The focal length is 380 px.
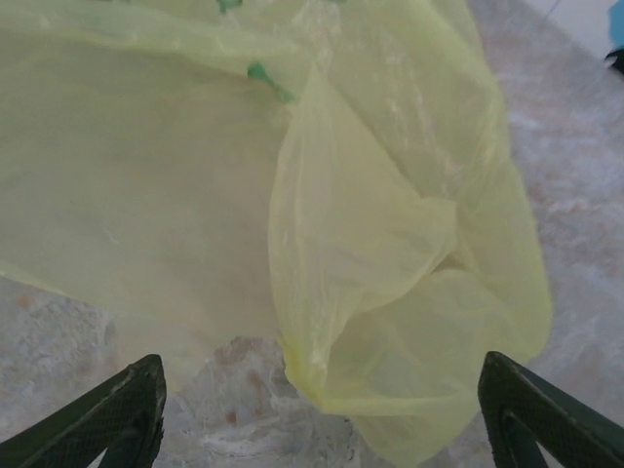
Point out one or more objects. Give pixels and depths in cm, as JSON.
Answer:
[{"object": "bag", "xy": [341, 223], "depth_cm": 19.0}]

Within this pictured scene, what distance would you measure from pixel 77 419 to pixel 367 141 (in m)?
0.194

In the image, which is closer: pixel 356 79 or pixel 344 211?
pixel 344 211

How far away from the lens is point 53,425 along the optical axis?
0.201 ft

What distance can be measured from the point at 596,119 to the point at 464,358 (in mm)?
225

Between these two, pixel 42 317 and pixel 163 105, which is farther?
pixel 163 105

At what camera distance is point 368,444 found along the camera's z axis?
0.163 metres

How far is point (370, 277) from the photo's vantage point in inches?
7.11

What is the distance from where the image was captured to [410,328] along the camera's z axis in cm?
18.5

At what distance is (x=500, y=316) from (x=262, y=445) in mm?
130

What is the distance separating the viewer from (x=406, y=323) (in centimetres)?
18.6

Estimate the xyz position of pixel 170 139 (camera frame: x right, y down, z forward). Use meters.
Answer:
(-0.082, -0.053, 0.213)

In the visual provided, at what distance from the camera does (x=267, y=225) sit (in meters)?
0.200

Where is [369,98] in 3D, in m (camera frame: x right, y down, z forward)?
(0.033, -0.085, 0.239)

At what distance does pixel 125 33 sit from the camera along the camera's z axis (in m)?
0.239

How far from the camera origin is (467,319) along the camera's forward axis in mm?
190

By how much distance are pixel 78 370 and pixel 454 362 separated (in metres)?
0.166

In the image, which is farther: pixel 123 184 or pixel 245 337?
pixel 123 184
